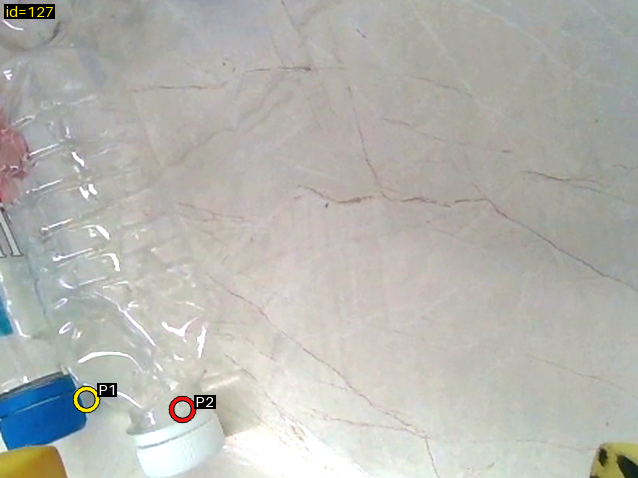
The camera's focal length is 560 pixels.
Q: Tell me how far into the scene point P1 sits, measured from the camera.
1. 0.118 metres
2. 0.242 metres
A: 2
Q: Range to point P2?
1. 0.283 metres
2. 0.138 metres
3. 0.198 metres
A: 3
